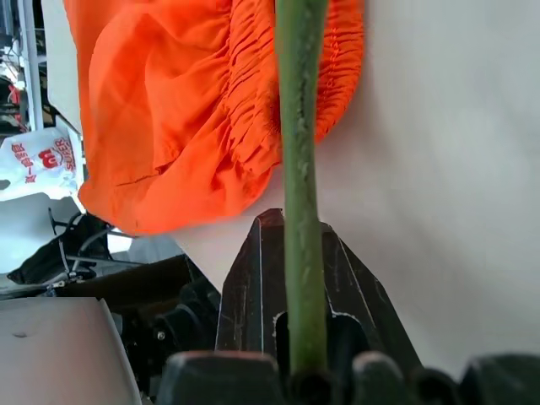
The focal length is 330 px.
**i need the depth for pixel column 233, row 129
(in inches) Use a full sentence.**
The range from the camera to pixel column 233, row 129 is 4.4 in.

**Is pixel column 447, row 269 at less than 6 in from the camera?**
yes

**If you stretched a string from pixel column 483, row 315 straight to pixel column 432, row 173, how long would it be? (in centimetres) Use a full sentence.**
The actual distance between pixel column 483, row 315 and pixel column 432, row 173 is close to 4.0 cm.

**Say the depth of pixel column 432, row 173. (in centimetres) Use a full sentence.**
In this image, the depth of pixel column 432, row 173 is roughly 9.0 cm.

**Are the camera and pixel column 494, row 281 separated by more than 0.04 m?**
yes

